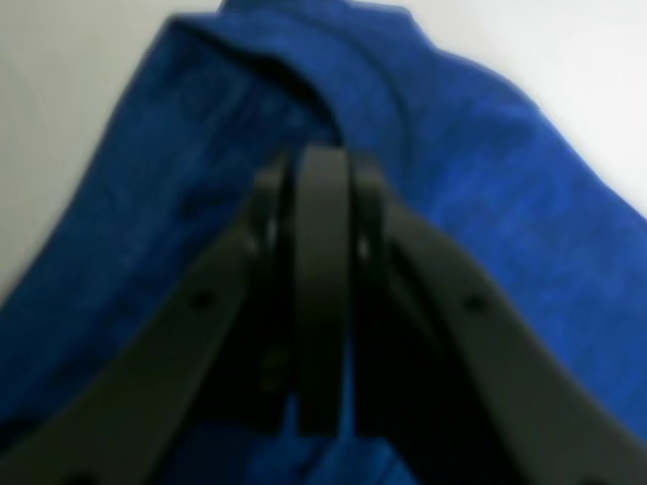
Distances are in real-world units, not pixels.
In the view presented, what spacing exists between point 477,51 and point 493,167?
0.128 feet

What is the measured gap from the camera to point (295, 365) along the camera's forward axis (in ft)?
0.31

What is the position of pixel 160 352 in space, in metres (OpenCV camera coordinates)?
(-0.018, 0.012, 0.075)

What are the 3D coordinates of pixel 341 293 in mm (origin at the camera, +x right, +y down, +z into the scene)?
(3, 7, 92)

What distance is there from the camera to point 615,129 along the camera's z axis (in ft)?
0.57

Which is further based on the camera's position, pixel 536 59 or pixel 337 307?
pixel 536 59

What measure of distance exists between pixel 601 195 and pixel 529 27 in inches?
1.92

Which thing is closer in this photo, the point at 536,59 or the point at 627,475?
the point at 627,475

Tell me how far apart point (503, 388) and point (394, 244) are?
0.03 meters

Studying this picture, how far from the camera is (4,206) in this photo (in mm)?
211

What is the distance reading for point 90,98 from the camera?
0.662 feet

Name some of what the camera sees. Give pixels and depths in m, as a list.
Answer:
- shirt (584, 279): 0.160 m

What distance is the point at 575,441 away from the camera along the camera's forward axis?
0.06m

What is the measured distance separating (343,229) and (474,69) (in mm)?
93

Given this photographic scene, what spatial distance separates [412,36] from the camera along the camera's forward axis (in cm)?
17.0

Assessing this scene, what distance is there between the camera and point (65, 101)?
0.20 m

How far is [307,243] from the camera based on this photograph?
94mm
